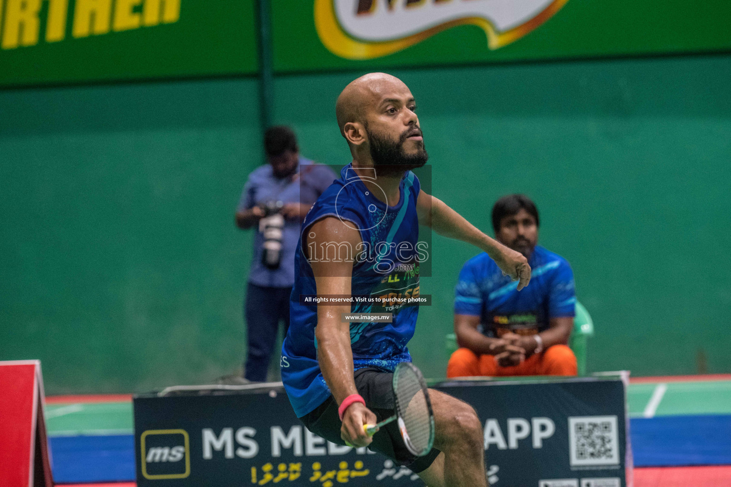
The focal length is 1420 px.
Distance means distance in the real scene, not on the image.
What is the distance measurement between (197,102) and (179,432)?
701 centimetres

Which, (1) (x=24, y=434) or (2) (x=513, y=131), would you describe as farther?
(2) (x=513, y=131)

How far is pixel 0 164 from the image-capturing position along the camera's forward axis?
13.5 metres

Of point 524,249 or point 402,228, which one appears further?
point 524,249

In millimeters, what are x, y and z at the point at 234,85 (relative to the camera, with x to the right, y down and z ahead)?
(-1221, -1469, 13234)

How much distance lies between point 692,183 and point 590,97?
1.22 metres

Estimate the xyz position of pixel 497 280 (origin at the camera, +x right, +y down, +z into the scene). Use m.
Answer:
(0.72, 0.20, 7.76)

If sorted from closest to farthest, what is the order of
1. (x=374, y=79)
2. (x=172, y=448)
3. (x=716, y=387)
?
(x=374, y=79) < (x=172, y=448) < (x=716, y=387)

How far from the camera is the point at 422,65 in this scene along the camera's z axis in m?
13.0

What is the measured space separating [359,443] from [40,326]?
10.5m

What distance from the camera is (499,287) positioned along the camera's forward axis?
7746 mm

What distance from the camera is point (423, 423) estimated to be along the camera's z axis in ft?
12.2

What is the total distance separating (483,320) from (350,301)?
3.89 metres

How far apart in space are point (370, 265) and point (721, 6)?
9008 mm

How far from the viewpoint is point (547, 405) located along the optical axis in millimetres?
6520

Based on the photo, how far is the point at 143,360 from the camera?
44.4 ft

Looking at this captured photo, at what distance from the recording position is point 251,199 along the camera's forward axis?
32.1ft

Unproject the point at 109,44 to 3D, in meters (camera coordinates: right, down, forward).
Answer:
(-2.36, -1.84, 13.13)

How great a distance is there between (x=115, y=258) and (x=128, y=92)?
1.57 m

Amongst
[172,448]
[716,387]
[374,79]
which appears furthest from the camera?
[716,387]

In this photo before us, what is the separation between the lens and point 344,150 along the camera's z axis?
1330cm

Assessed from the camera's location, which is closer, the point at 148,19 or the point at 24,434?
the point at 24,434

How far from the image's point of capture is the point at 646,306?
13.1 m
